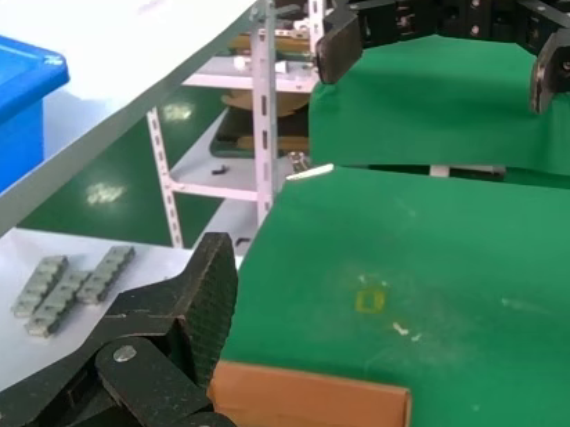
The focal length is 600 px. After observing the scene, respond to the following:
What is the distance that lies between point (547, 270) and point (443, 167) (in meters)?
0.723

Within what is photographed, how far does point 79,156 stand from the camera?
41.6 centimetres

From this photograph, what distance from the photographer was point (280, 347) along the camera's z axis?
0.630 m

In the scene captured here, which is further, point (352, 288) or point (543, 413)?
point (352, 288)

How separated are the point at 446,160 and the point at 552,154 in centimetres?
24.3

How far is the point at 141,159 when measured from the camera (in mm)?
2625

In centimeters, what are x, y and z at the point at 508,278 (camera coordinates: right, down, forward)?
(26.8, 7.8, 69.1)

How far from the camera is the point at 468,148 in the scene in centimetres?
135.8

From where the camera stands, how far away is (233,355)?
0.626 m

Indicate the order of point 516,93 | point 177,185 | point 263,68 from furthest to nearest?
point 177,185 > point 516,93 > point 263,68

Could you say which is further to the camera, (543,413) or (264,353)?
(264,353)

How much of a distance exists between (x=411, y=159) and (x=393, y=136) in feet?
0.233

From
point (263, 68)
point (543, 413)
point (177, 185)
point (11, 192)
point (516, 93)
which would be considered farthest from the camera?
point (177, 185)

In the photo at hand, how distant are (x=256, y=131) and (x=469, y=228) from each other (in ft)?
1.029

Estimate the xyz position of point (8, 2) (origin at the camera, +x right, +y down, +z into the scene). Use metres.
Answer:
(-0.265, -0.207, 0.634)

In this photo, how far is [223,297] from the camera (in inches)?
5.74

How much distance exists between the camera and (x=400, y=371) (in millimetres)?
592

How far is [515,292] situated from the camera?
2.206 feet

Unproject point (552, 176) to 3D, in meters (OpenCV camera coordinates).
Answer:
(0.602, -0.084, 1.280)

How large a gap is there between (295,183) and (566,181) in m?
0.709

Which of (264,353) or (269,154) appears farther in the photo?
(269,154)

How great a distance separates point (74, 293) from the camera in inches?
34.45

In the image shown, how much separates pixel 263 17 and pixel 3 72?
363 millimetres
